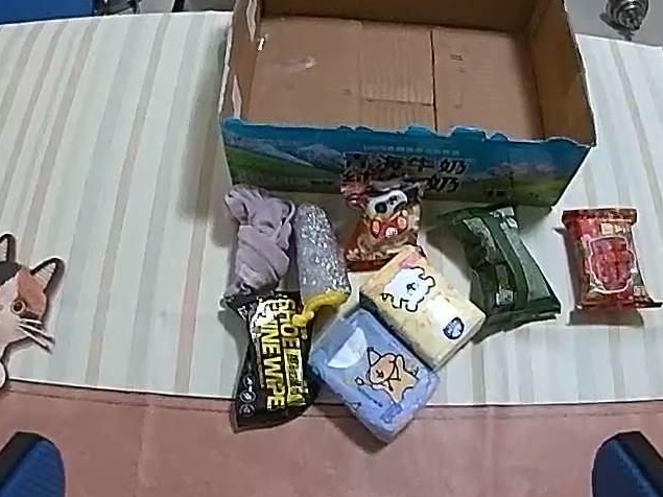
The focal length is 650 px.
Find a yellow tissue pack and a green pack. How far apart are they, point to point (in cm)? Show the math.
Yellow tissue pack: at (422, 302), depth: about 51.7 cm
Green pack: at (500, 261), depth: about 54.1 cm
Gap in the image plane: about 7.9 cm
Depth gap = 54.1 - 51.7 = 2.4 cm
Distance = sqrt(gap in the image plane^2 + depth gap^2) = sqrt(7.9^2 + 2.4^2) = 8.3 cm
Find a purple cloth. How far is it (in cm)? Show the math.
Location: (257, 243)
Edges: (258, 293), (260, 189)
Apparent size = sqrt((260 - 258)^2 + (293 - 189)^2) = 104 px
Physical size: about 9.2 cm
Depth = focal length * physical size / apparent size = 650 * 9.2 / 104 = 57.5 cm
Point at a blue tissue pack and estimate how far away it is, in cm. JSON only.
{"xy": [374, 374], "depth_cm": 50.5}
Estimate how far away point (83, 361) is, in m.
0.526
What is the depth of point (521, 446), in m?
0.500
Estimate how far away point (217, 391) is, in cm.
52.1
